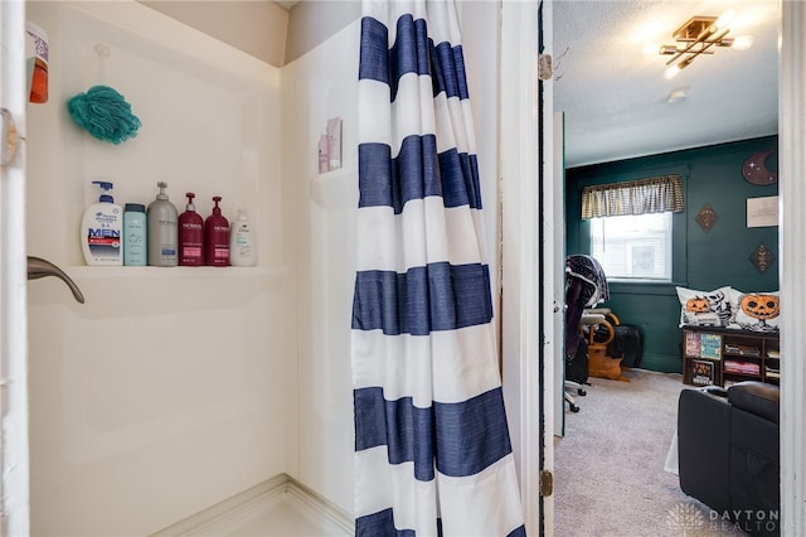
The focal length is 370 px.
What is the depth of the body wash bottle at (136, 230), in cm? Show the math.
Opposite edges: (135, 203), (135, 266)
Physical size ≈ 20.1 cm
Size in pixels = 266 − 203 = 63 px
Distance from the camera = focal length × physical size ÷ size in pixels = 370 × 20.1 ÷ 63 = 118.0 cm
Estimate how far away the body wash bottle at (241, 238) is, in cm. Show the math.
Opposite edges: (243, 210), (243, 267)
Physical size ≈ 22.0 cm
Size in pixels = 267 − 210 = 57 px
Distance from the camera = focal length × physical size ÷ size in pixels = 370 × 22.0 ÷ 57 = 142.8 cm
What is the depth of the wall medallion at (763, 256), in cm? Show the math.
Opposite edges: (753, 249), (770, 267)
Physical size ≈ 24.3 cm
Size in pixels = √((770 − 753)² + (267 − 249)²) = 25 px
Distance from the camera = focal length × physical size ÷ size in pixels = 370 × 24.3 ÷ 25 = 359.6 cm
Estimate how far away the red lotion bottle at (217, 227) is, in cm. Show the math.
Opposite edges: (217, 196), (217, 266)
Physical size ≈ 26.0 cm
Size in pixels = 266 − 196 = 70 px
Distance from the camera = focal length × physical size ÷ size in pixels = 370 × 26.0 ÷ 70 = 137.4 cm
